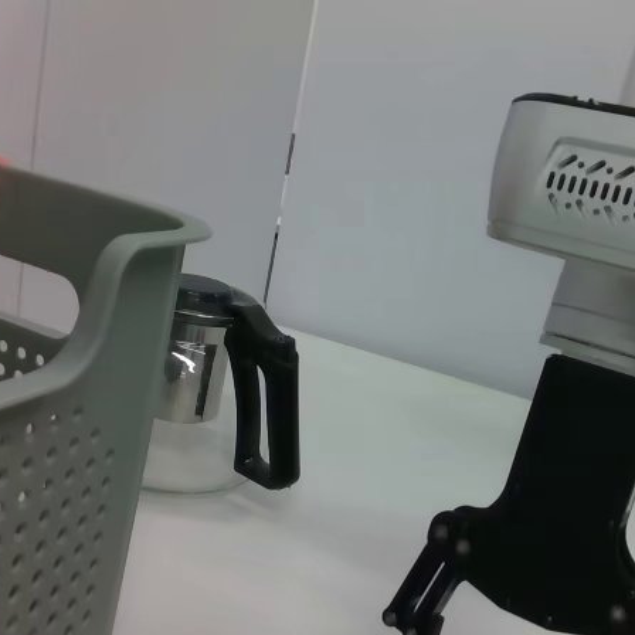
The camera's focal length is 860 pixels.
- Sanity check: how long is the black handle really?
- ~10.9 centimetres.
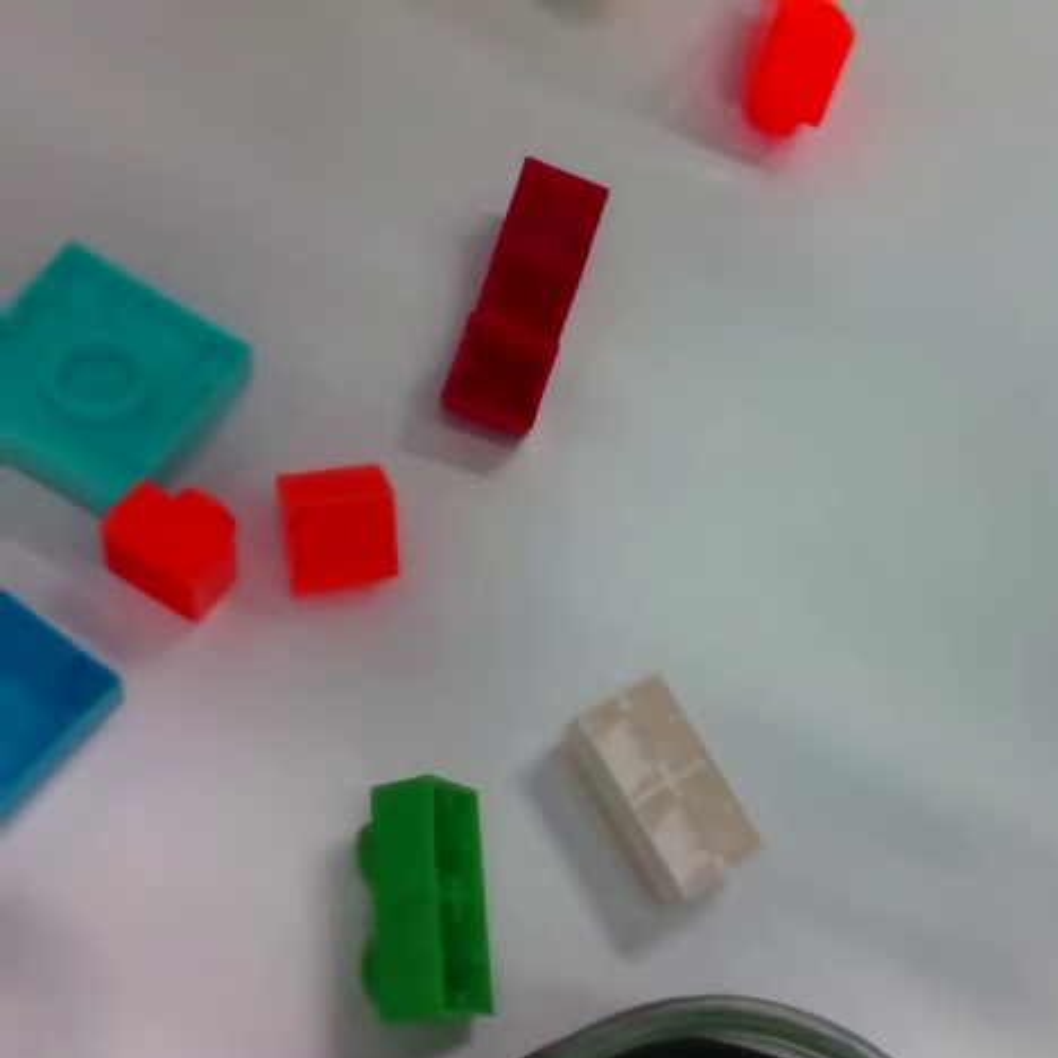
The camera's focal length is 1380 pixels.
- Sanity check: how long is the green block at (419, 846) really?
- ~3.3 centimetres.
